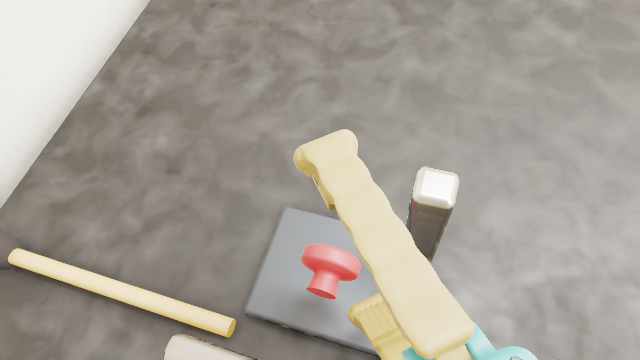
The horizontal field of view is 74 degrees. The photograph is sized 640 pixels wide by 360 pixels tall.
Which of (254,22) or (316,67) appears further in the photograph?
(254,22)

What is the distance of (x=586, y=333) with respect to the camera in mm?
347

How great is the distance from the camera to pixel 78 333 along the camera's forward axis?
1.281 feet

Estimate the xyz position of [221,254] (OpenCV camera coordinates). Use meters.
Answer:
(-0.096, 0.073, 0.414)

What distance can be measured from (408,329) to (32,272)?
0.425 m

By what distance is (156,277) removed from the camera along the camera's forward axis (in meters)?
0.409

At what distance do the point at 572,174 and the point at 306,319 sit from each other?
29.4 centimetres

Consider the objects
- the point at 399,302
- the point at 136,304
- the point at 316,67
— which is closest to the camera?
the point at 399,302

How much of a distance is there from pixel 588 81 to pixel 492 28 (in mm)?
127

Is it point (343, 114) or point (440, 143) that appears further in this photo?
point (343, 114)

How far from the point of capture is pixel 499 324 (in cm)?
35.7

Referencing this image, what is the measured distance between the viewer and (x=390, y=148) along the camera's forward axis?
45.3 cm

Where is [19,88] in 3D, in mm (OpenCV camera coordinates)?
(-344, -105, 484)

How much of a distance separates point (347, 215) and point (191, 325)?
0.861 ft

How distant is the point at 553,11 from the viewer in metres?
0.525

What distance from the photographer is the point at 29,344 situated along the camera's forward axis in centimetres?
39.0

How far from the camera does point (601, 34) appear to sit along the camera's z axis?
500 millimetres

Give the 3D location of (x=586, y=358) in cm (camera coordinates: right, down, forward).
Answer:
(21.4, 14.3, 33.9)

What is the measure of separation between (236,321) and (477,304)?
0.213 m

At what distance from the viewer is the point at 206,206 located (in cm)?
44.2

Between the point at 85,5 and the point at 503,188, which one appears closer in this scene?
the point at 503,188

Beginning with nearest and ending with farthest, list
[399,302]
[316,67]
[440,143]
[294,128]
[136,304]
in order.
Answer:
[399,302] < [136,304] < [440,143] < [294,128] < [316,67]

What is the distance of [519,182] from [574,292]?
0.111m
